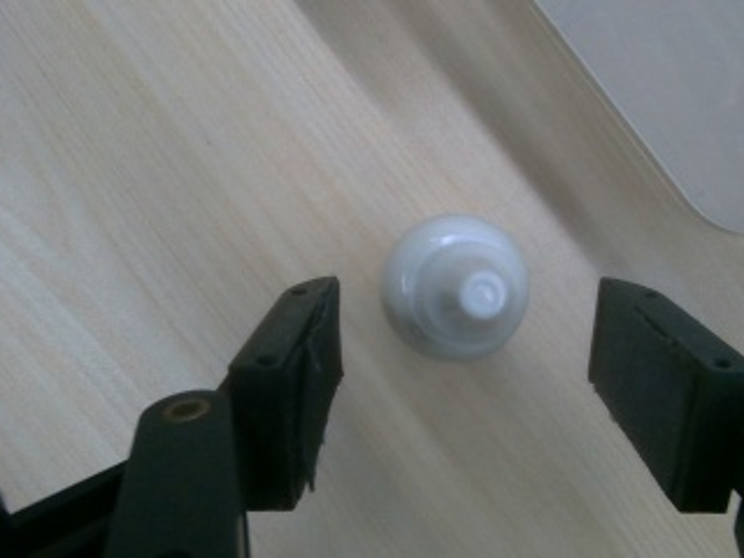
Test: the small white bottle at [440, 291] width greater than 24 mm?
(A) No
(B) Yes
(B)
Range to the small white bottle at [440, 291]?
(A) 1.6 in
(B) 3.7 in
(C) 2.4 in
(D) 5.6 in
(D)
